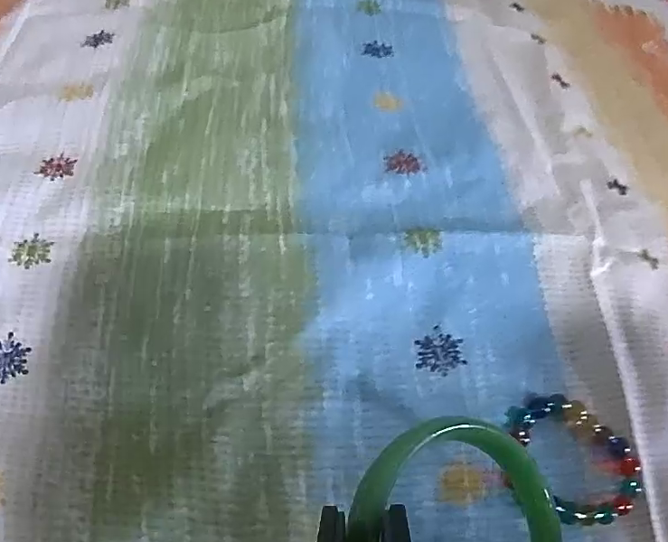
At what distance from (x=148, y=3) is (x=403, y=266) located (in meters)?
0.29

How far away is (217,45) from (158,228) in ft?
0.53

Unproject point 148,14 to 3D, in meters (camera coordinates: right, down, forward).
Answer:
(-0.135, -0.196, 0.365)

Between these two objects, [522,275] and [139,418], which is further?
[522,275]

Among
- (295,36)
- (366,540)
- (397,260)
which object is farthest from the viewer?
(295,36)

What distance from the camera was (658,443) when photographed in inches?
8.82

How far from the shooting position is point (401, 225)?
0.910ft

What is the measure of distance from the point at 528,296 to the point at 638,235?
0.340 feet

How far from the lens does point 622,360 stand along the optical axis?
0.811ft

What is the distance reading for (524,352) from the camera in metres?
0.24

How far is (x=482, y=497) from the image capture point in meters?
0.20

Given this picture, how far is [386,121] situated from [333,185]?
67 millimetres

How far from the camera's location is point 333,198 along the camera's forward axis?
283mm

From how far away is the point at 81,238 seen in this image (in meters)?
0.25

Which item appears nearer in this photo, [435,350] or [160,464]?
[160,464]

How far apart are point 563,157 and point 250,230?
0.671ft

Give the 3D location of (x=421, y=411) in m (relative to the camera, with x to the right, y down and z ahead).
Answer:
(0.036, 0.057, 0.222)

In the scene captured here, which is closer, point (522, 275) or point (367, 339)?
point (367, 339)

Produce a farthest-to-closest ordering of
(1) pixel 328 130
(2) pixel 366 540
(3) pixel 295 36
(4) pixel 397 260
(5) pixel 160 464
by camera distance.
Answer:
1. (3) pixel 295 36
2. (1) pixel 328 130
3. (4) pixel 397 260
4. (5) pixel 160 464
5. (2) pixel 366 540

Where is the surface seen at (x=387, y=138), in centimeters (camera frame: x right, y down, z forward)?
(3.0, -7.8, 31.6)

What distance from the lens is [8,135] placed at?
0.922 feet

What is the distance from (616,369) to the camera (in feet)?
0.80

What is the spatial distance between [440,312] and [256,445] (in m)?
0.10
